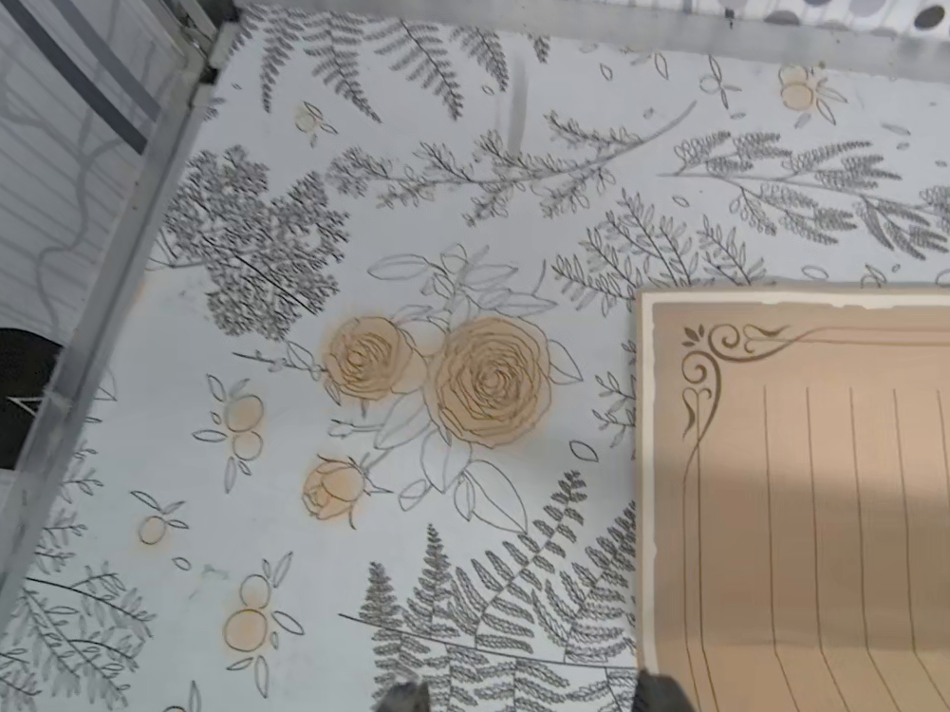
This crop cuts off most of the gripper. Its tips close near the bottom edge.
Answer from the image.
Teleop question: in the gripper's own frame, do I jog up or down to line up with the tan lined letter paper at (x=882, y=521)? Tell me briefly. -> It's down.
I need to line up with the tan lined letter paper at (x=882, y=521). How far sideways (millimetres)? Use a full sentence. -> The side offset from the fingertips to the tan lined letter paper at (x=882, y=521) works out to 105 millimetres right.
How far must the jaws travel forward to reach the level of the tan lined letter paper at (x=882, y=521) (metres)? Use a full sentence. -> Counting only the direction the gripper points, the tan lined letter paper at (x=882, y=521) is ahead of the jaw tips by 0.083 metres.
